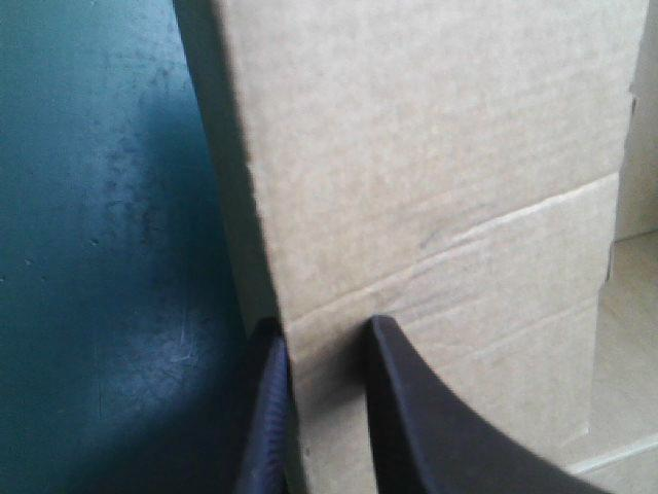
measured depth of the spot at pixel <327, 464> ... 11 cm
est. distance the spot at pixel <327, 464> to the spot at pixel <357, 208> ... 6 cm
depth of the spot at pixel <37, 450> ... 24 cm
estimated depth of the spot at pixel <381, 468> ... 8 cm
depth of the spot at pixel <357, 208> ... 10 cm
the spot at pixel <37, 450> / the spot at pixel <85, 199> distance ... 12 cm
